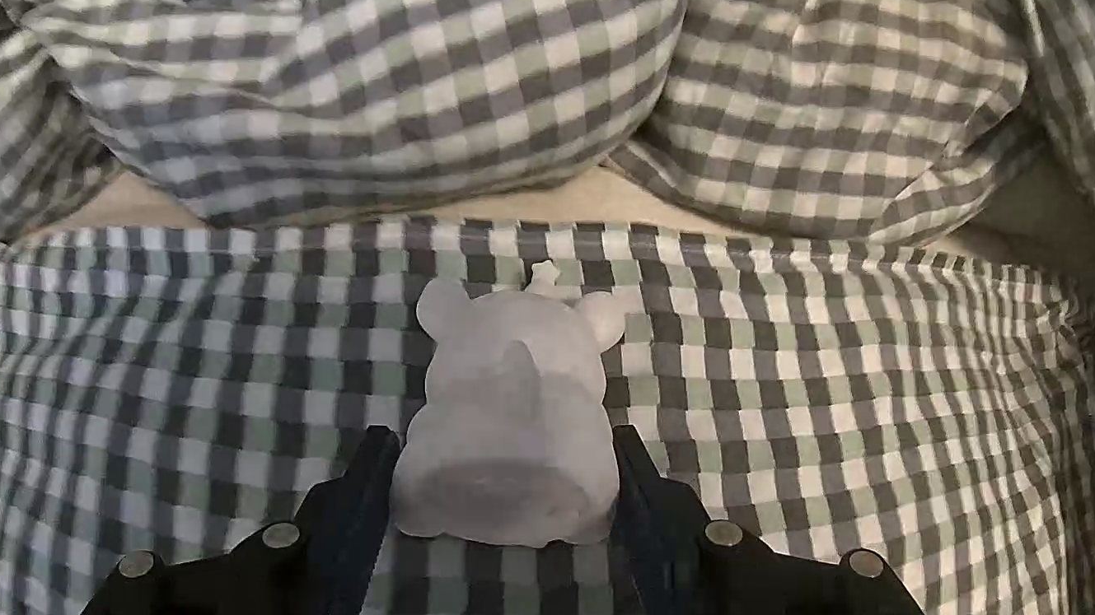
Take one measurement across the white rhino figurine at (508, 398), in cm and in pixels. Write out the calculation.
Real size ~ 6.1 cm
Opposite edges: (502, 544), (514, 290)
Size in pixels = sqrt((514 - 502)**2 + (544 - 290)**2) = 254 px
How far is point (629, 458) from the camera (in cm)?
10.2
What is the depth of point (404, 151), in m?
0.153
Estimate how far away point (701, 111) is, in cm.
16.9
